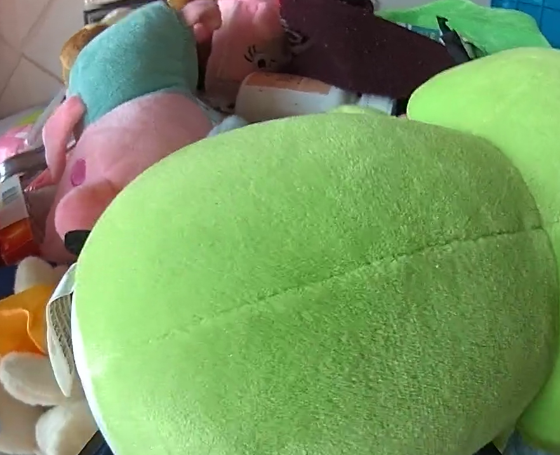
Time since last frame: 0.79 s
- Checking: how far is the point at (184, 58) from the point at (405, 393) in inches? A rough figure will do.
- approx 9 inches
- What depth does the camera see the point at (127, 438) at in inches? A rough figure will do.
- 3 inches, roughly.
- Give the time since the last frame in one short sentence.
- The time since the last frame is 0.79 s.
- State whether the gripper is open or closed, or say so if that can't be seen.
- Can't be seen clearly
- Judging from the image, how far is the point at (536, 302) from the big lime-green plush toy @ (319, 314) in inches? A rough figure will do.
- Roughly 2 inches.
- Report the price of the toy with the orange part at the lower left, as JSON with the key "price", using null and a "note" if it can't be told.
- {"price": null, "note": "The price can't be told from the photo."}
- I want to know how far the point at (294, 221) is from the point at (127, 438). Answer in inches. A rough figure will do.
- I get 2 inches.
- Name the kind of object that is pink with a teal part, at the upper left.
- A plush toy
